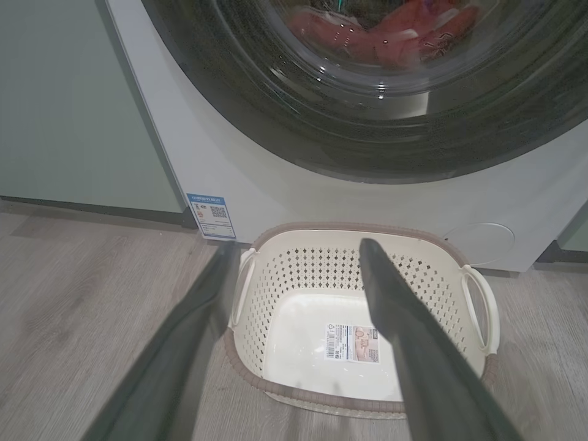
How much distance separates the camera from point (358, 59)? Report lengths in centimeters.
40.8 cm.

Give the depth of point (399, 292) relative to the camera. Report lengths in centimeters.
8.0 cm.

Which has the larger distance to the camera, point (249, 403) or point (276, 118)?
Point (249, 403).

